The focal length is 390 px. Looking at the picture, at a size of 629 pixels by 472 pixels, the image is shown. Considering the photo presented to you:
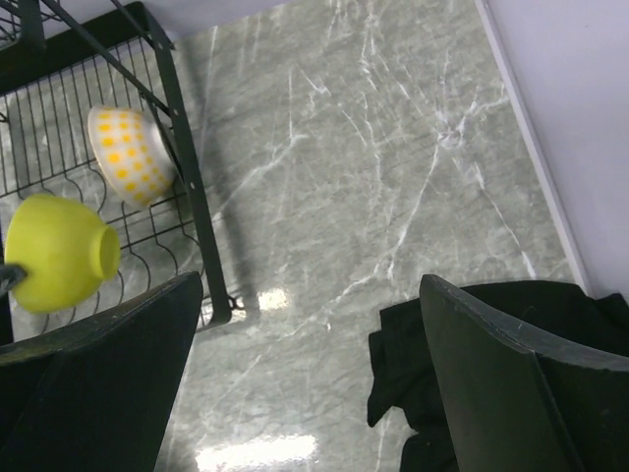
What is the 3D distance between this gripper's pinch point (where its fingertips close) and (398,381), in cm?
27.0

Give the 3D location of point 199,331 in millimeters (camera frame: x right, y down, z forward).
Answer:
(-140, 111, 439)

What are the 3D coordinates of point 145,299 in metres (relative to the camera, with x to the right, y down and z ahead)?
(-0.050, 0.019, 0.110)

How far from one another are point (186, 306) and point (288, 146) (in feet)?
1.202

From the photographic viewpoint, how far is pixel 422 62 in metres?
0.466

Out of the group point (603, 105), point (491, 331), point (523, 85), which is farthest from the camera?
point (523, 85)

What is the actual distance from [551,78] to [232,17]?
15.91 inches

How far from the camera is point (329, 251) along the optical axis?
44.2cm

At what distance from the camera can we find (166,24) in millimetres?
506

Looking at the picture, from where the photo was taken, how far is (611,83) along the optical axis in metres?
0.384

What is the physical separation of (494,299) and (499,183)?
0.421 feet

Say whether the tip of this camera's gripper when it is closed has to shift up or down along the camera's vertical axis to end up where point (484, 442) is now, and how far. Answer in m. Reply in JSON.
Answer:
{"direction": "down", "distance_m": 0.032}

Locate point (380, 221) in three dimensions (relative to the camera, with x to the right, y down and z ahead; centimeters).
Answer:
(6.7, -1.4, 43.8)

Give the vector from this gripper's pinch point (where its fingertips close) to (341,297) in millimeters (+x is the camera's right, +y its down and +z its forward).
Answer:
(27, 52, 281)

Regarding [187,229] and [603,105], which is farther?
[187,229]

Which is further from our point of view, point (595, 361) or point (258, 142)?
point (258, 142)

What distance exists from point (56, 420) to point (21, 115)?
2.132 ft

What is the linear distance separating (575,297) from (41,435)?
1.429ft

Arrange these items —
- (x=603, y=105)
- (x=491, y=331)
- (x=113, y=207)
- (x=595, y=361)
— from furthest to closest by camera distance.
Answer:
(x=113, y=207)
(x=603, y=105)
(x=491, y=331)
(x=595, y=361)

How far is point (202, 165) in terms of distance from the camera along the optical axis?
0.489 m

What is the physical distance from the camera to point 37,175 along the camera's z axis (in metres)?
0.527

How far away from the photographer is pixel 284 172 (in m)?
0.469

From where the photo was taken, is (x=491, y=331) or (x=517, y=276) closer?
(x=491, y=331)

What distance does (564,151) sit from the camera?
0.412m

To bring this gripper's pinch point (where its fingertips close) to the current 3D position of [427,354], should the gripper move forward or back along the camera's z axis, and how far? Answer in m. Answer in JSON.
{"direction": "forward", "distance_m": 0.229}

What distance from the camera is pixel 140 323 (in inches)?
3.91

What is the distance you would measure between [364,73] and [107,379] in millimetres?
464
